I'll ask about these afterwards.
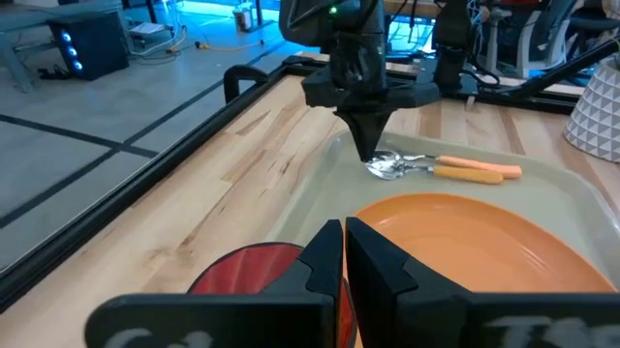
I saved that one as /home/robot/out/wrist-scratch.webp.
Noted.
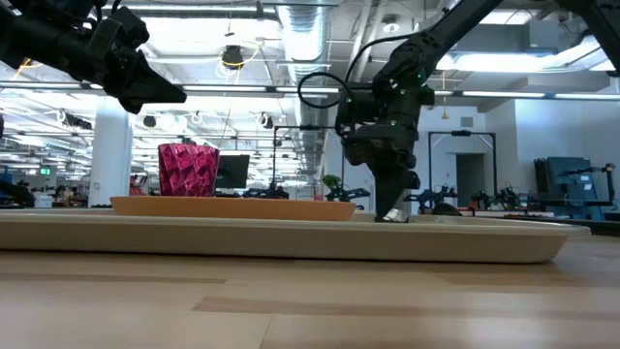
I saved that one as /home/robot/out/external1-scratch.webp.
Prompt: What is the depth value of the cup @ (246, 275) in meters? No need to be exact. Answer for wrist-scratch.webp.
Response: 0.18

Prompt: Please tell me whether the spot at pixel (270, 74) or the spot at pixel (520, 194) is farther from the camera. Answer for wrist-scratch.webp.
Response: spot at pixel (270, 74)

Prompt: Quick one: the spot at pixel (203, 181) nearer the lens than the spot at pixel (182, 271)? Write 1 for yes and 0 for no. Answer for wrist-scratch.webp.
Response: 0

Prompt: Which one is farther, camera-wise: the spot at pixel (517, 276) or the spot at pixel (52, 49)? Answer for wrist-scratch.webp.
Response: spot at pixel (52, 49)

